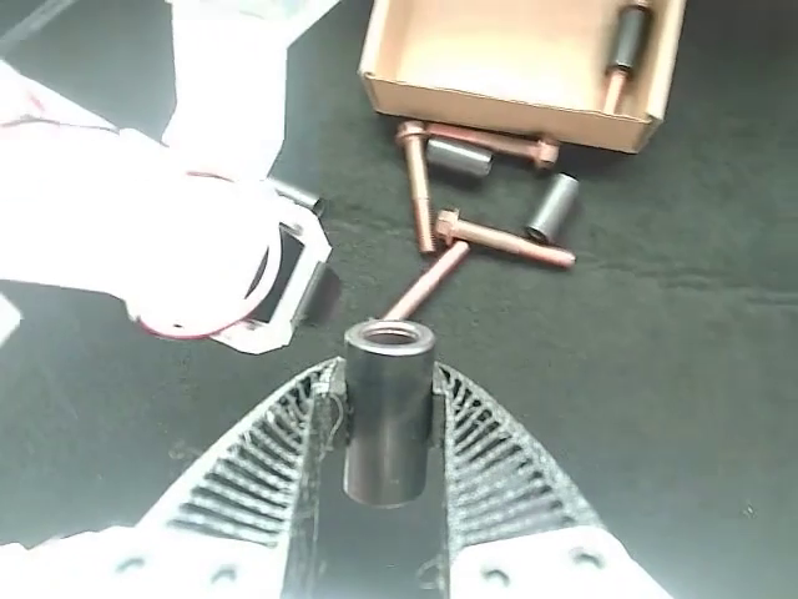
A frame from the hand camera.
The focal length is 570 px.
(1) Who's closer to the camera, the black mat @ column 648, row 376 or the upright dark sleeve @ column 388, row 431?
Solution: The upright dark sleeve.
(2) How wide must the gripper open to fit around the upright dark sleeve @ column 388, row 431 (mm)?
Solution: 17 mm.
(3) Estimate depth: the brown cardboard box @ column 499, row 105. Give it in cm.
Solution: 29.0 cm.
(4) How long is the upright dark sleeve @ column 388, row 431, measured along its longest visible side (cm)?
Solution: 4.1 cm.
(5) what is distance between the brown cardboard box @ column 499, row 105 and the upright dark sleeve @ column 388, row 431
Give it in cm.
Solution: 22.0 cm.
